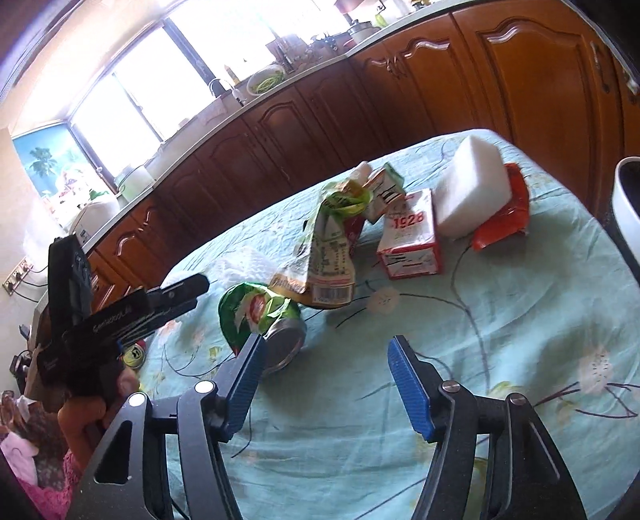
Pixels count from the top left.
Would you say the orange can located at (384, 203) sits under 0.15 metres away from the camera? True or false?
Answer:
I can't tell, because I don't see any orange can.
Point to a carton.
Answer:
(411, 240)
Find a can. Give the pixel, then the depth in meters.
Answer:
(260, 320), 0.188 metres
